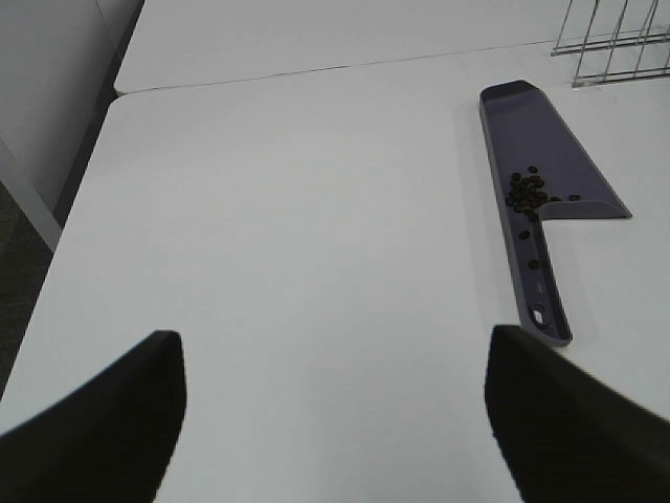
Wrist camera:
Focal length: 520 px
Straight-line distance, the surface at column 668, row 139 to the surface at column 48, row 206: 656 mm.
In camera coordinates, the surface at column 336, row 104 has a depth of 609 mm.
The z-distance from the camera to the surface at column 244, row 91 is 639 mm.
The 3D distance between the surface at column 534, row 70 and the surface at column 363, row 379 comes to 438 mm.
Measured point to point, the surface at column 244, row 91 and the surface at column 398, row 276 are 331 mm apart.
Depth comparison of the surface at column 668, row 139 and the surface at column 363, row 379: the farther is the surface at column 668, row 139.
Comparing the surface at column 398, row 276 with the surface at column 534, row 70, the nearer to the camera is the surface at column 398, row 276.
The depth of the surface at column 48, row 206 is 575 mm.
